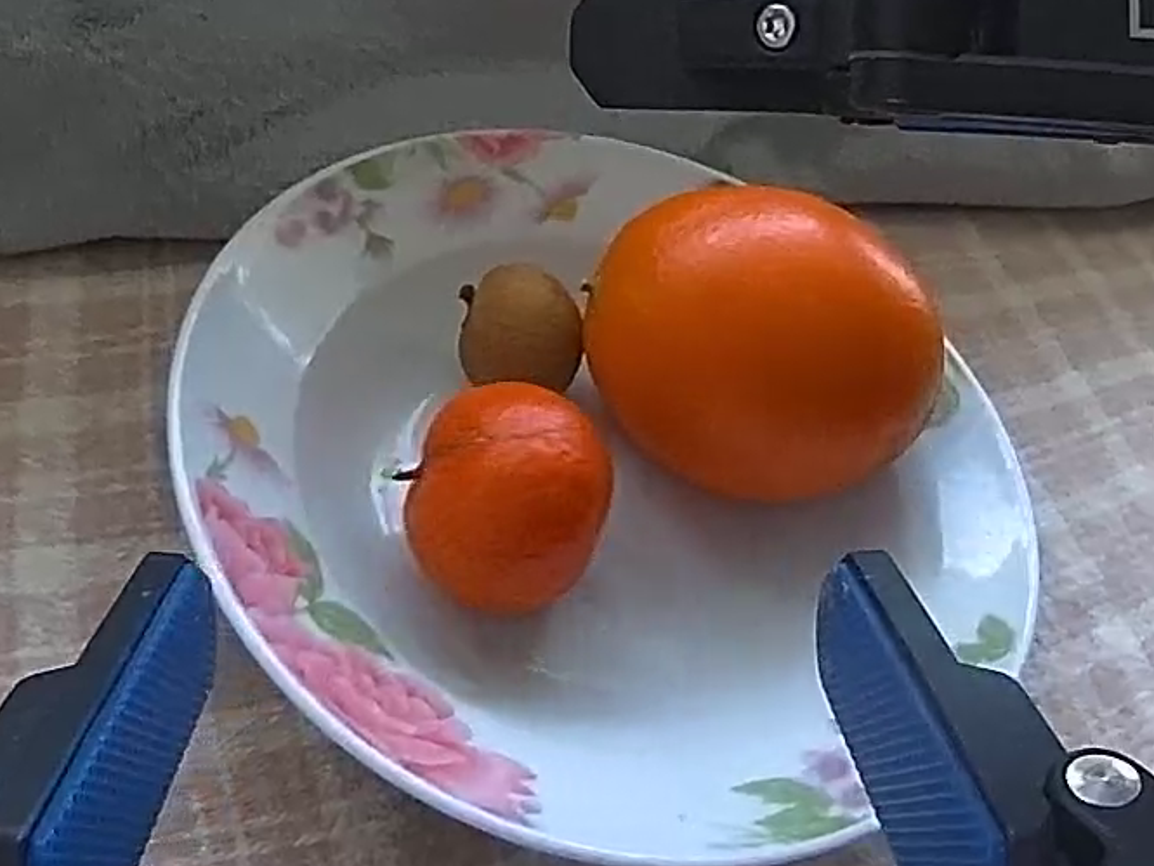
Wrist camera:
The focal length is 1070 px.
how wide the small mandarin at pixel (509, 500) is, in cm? 3.4 cm
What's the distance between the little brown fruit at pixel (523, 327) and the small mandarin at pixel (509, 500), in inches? 2.1 in
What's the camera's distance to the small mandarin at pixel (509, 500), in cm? 17.5 cm
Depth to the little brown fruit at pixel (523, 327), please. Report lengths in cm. 22.1 cm
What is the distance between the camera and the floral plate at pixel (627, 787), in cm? 15.8 cm
